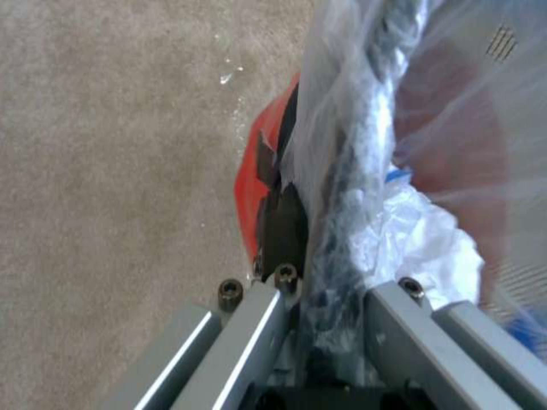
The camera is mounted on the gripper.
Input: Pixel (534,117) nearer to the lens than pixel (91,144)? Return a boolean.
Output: True
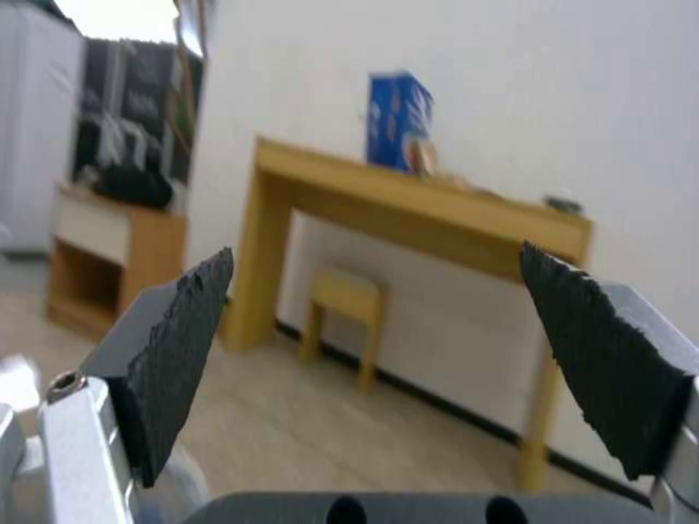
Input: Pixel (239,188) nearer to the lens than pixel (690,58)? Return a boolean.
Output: False
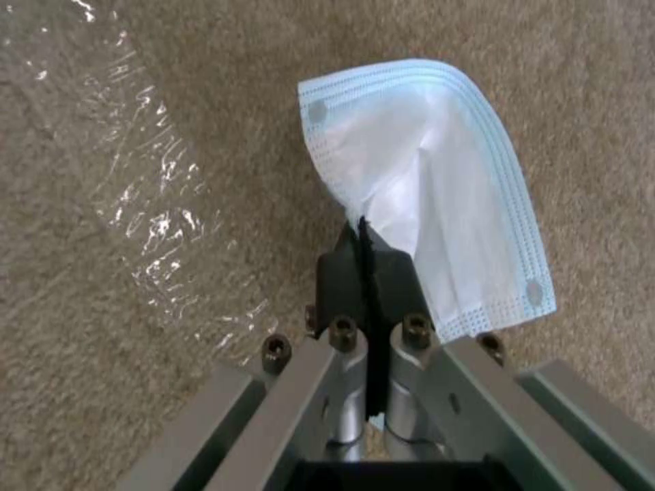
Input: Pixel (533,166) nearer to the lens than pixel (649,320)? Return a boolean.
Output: True
